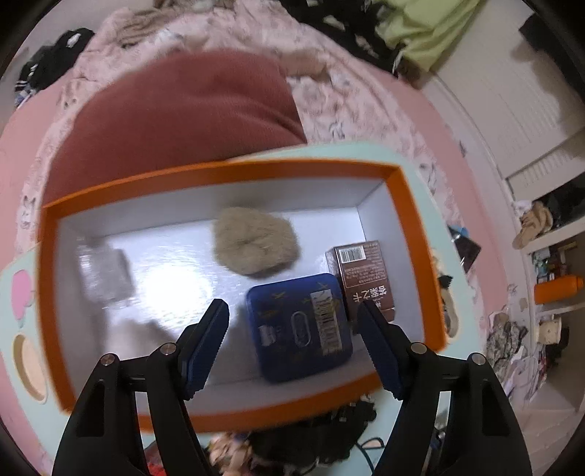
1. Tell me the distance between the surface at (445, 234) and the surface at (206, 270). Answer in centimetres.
23.5cm
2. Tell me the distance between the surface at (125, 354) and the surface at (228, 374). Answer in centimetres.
7.8cm
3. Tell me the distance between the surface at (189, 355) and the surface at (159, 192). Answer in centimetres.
10.1cm
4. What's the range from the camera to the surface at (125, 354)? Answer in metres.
0.114m
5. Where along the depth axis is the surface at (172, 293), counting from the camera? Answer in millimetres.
135mm
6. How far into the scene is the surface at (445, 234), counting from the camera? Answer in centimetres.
20.4cm
